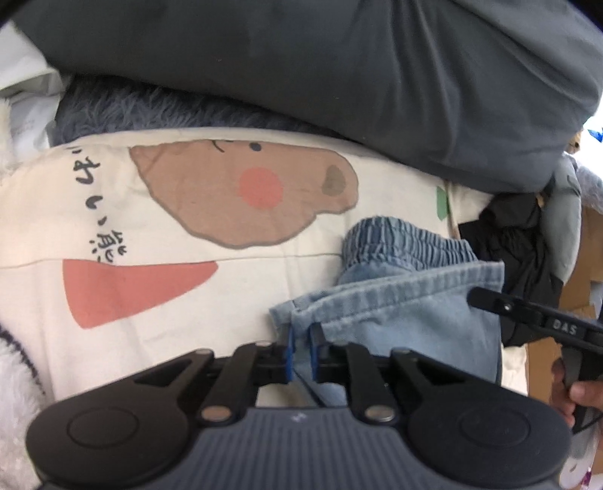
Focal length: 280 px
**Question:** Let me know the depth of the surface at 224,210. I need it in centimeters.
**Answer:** Approximately 18.8 cm.

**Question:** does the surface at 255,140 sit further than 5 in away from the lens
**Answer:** Yes

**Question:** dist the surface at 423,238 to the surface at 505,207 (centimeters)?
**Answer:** Somewhere around 24.4 cm.

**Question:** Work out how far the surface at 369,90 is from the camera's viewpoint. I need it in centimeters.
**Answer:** I'd say 21.0 cm.

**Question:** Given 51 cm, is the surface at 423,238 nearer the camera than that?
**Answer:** Yes

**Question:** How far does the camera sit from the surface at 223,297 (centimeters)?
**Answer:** Somewhere near 17.9 cm.

